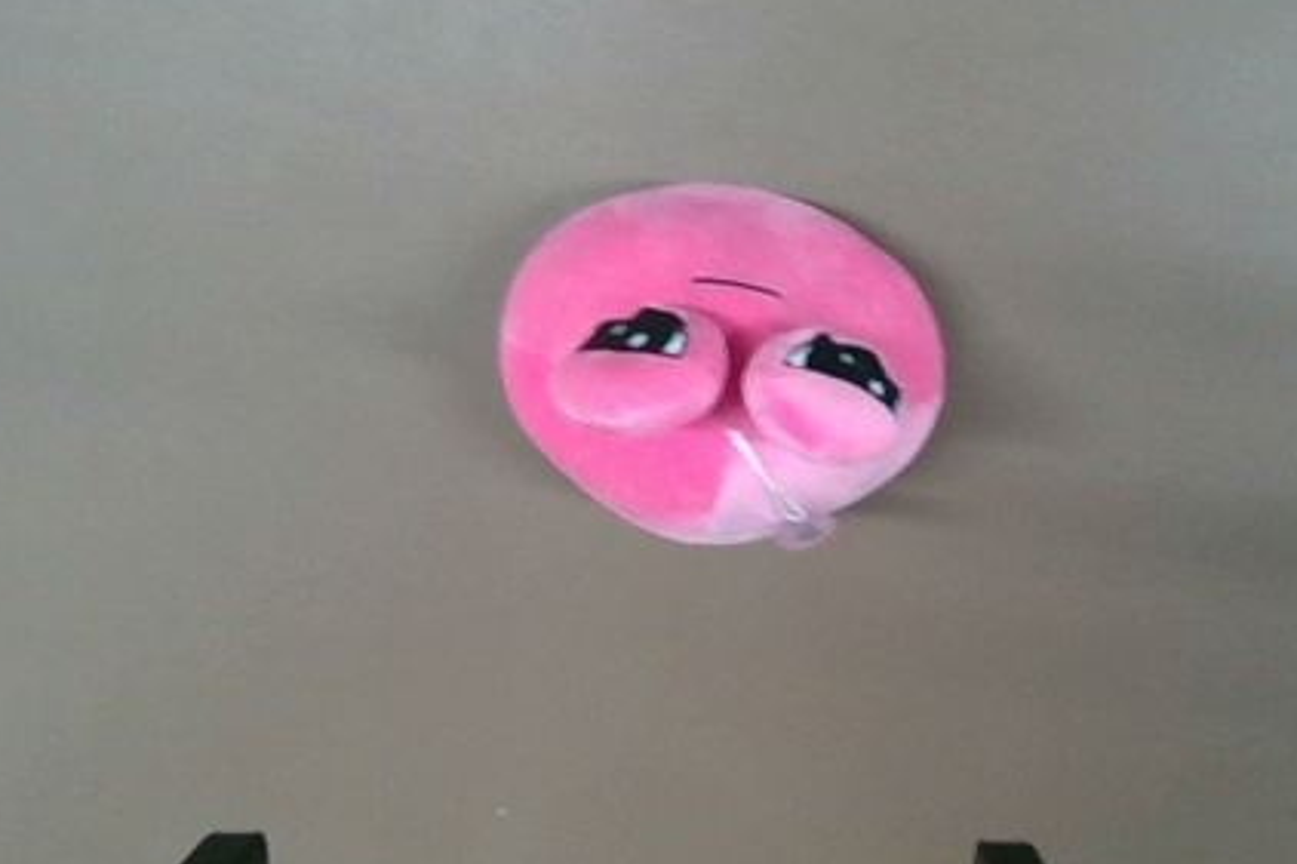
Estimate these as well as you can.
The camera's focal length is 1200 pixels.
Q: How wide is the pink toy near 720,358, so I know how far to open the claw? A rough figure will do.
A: 19 centimeters
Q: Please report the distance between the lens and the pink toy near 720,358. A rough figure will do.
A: 42 centimeters
